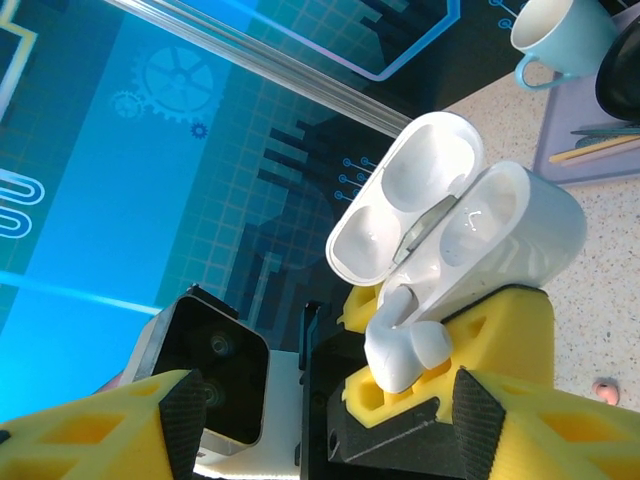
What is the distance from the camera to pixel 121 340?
632 mm

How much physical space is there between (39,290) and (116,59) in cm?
40.0

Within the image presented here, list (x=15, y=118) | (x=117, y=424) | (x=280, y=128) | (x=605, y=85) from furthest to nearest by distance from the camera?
(x=280, y=128), (x=15, y=118), (x=605, y=85), (x=117, y=424)

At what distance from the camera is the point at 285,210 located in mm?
763

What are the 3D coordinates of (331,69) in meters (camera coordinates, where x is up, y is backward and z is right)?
(0.340, -0.759, 0.020)

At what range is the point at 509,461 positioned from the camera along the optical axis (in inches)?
2.60

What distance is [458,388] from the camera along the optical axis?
0.09 meters

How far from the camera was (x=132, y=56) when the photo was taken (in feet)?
2.20

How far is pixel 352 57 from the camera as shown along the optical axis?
712 mm

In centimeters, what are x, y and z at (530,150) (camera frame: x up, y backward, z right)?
(13.3, -55.2, 29.7)

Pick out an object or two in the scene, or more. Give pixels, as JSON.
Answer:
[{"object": "case", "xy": [520, 230]}]

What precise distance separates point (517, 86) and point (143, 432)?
706mm

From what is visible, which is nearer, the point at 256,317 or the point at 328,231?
the point at 256,317

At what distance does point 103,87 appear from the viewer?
650 mm

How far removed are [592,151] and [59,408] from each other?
1.806 ft

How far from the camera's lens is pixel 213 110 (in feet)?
2.37

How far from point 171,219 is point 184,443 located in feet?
2.12

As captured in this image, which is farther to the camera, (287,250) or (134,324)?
(287,250)
